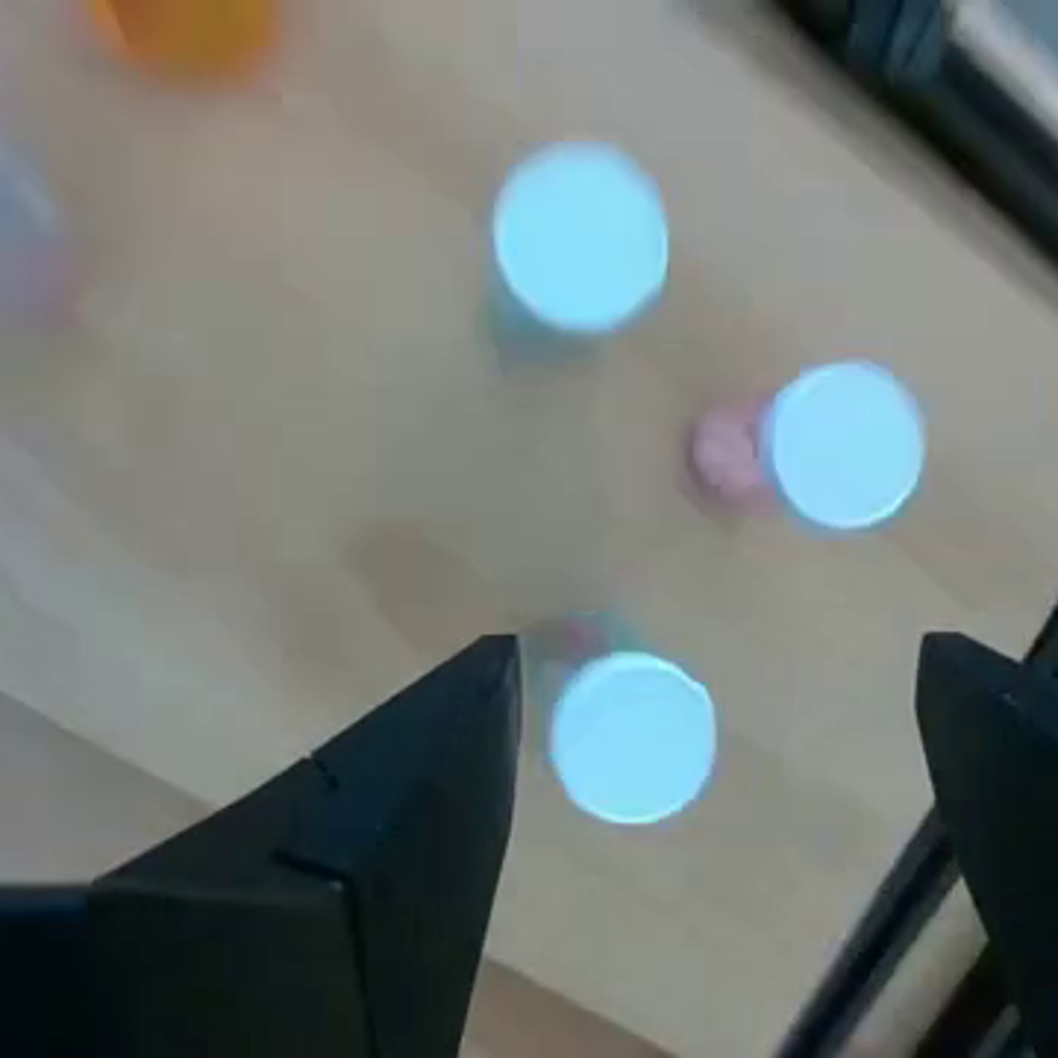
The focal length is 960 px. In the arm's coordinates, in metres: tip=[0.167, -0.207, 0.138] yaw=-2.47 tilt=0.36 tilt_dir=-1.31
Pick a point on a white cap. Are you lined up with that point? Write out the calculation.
White cap: at (636, 715)
Going straight down, the gripper lands at: (643, 609)
Gap right in the image ≈ -0.008 m
Gap up in the image ≈ -0.009 m
Image right, in the arm's axes = (cos(yaw), sin(yaw)) = (cos(-2.47), sin(-2.47)) = (-0.783, -0.622)
Image up, in the arm's axes = (-sin(yaw), cos(yaw)) = (0.622, -0.783)
Move = gap right · image right + gap up · image up = -0.008 · (-0.783, -0.622) + (-0.009) · (0.622, -0.783) = (0.001, 0.012) m
Target = tip + move = (0.167, -0.207) + (0.001, 0.012) = (0.168, -0.195) m
Length of the move = √(0.001² + 0.012²) = 0.012 m
Lined up (within 0.02 m)? 0.012 < 0.02, so yes
